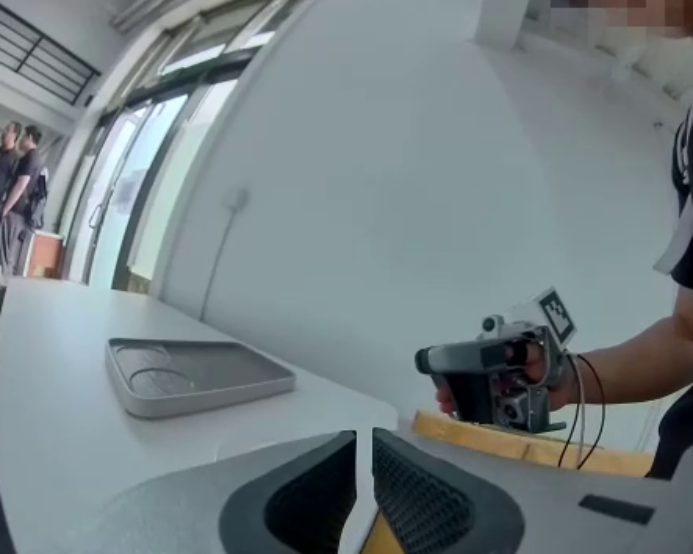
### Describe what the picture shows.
A gripper's dark jaws point toward a white table with a grey tray on it, while a person on the right holds a handheld device with a square black-and-white marker, and people stand near glass doors in the background.

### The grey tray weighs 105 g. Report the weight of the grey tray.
The grey tray weighs 105 g.

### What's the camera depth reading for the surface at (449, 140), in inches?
30.9 inches, roughly.

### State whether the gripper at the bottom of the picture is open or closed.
Almost fully closed

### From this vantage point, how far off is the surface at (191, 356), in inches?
Estimated at 16.2 inches.

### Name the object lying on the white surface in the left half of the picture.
It is a shallow grey tray with rounded corners.

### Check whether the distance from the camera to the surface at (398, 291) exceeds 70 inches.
no

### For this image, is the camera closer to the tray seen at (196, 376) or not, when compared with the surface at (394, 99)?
yes

